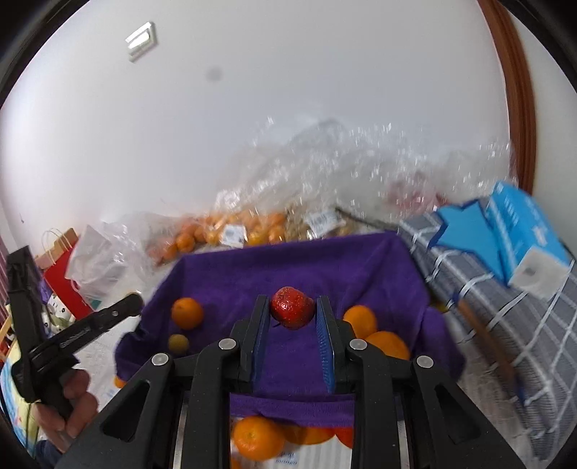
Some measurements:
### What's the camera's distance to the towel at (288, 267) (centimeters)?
30.0

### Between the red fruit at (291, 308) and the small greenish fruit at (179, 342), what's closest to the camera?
red fruit

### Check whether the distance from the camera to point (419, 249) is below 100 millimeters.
no

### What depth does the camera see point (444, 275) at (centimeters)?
18.1

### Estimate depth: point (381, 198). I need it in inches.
13.1

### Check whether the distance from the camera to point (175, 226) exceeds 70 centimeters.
no

